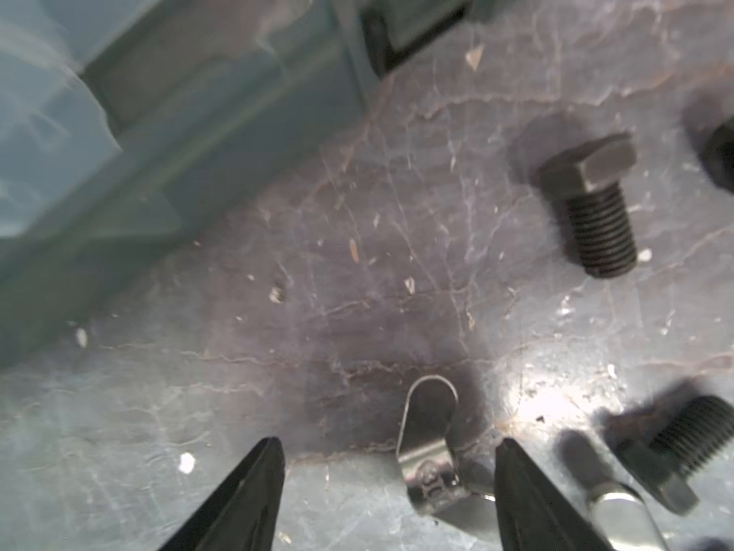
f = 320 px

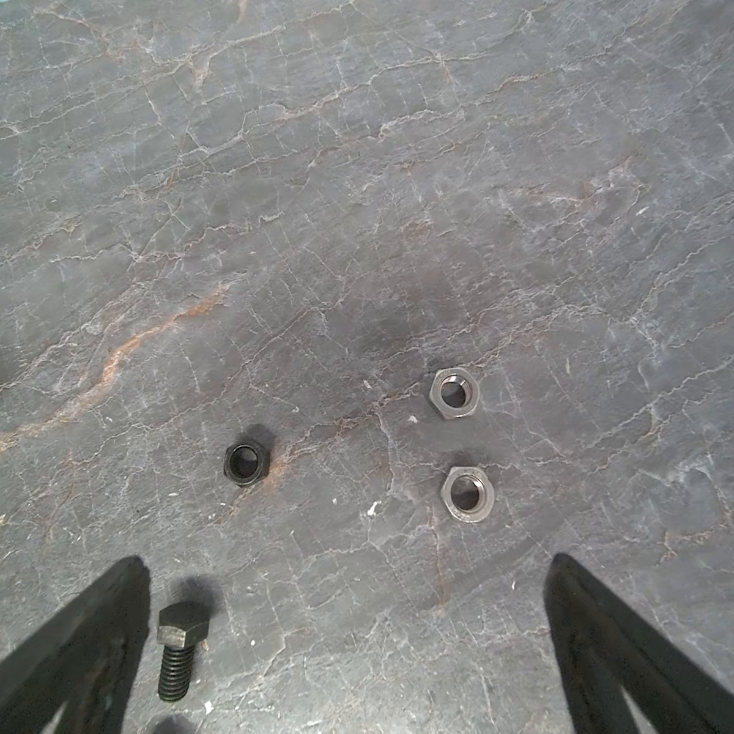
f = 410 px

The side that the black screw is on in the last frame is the left.
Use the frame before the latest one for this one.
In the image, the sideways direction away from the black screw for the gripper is left.
